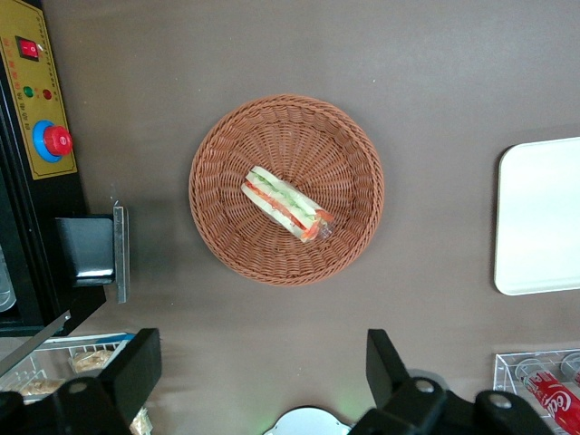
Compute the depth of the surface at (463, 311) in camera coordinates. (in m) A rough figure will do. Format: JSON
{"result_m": 0.64}
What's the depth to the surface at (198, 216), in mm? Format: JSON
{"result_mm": 542}
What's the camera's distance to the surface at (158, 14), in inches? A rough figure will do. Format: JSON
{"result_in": 20}
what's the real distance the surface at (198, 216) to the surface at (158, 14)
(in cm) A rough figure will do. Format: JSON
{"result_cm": 30}
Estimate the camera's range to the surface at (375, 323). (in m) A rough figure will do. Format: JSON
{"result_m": 0.65}
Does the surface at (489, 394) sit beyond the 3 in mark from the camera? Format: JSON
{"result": true}
